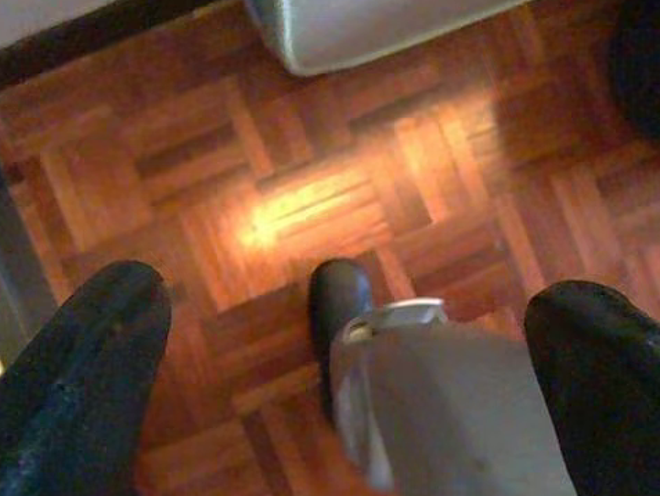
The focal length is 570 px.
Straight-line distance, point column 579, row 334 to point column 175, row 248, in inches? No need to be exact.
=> ~23 in
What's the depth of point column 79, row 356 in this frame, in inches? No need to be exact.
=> ~3 in
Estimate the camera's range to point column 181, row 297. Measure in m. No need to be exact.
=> ~0.64 m
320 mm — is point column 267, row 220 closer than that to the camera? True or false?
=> False
